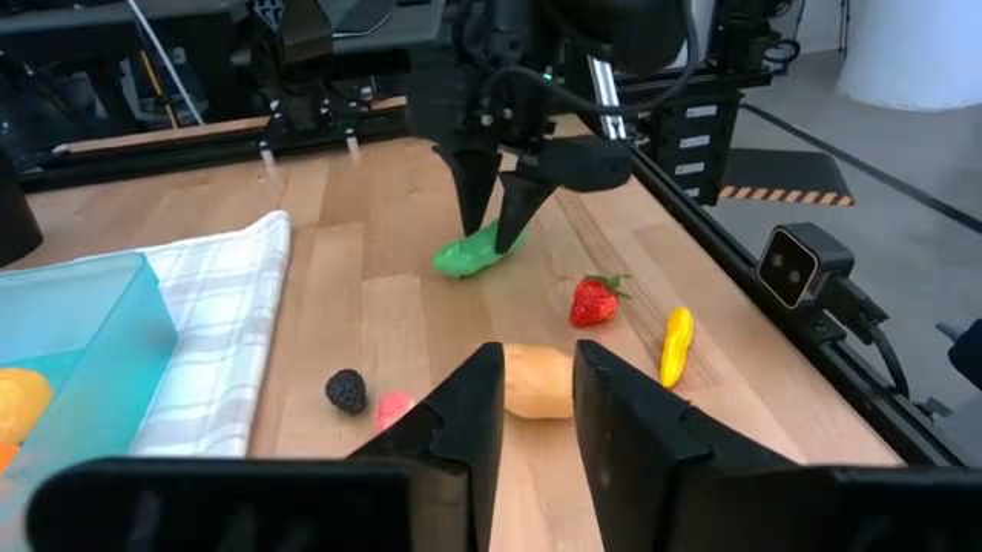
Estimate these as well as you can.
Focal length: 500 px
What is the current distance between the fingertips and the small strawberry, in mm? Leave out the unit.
229
